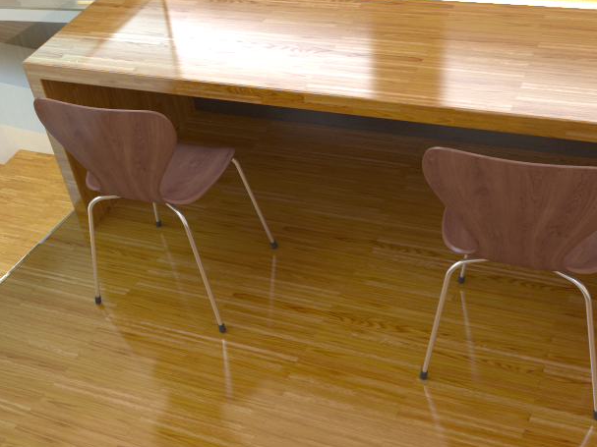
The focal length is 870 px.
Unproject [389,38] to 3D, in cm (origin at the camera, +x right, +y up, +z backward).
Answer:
(24, 48, -227)

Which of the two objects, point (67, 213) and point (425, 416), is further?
point (67, 213)

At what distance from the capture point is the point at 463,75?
6.86 feet

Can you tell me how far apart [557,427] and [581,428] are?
54mm

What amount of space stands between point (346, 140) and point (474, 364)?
108cm

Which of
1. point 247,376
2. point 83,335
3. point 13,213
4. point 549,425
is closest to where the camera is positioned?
point 549,425

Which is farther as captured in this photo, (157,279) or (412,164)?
(412,164)

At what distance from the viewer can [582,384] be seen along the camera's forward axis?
210cm

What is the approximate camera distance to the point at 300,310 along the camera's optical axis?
94.4 inches

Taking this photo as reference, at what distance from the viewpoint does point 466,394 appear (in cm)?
211

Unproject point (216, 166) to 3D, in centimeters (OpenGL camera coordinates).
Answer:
(-22, 15, -231)

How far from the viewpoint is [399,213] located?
8.78 feet

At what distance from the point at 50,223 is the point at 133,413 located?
86cm

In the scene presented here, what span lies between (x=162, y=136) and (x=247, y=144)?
3.55 feet

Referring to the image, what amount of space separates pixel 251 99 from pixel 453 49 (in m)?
0.52

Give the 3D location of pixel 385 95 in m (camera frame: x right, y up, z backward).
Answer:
(0.20, 0.30, -2.06)

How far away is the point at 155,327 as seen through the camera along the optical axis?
241 centimetres

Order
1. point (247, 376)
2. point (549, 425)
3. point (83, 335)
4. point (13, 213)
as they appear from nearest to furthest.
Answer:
1. point (549, 425)
2. point (247, 376)
3. point (83, 335)
4. point (13, 213)

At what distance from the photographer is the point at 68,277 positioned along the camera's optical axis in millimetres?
2624

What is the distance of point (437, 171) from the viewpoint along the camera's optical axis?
1758 millimetres

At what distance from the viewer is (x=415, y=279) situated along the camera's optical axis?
8.01 feet

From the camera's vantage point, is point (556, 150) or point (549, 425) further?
point (556, 150)

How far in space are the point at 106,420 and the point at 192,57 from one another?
3.20 feet
